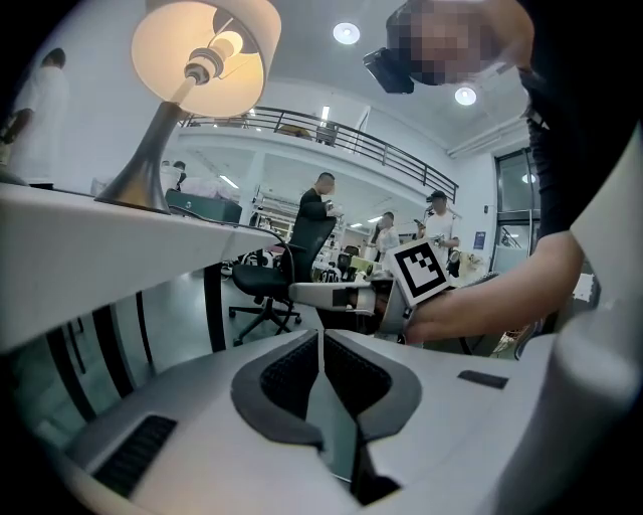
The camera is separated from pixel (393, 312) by 0.133 m.
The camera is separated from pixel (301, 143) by 2.568 m.
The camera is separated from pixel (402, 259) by 0.149 m.
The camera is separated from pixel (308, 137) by 2.957 m.
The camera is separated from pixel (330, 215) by 1.161 m.
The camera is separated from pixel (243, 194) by 2.631 m.
